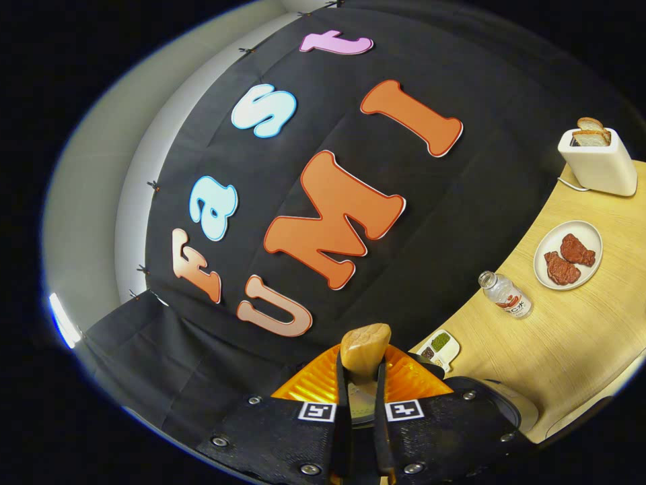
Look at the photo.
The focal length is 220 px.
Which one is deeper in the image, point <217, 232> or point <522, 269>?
point <217, 232>
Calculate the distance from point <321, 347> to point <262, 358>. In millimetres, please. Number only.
330
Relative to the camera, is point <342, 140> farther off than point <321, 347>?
No
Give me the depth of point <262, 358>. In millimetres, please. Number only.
882
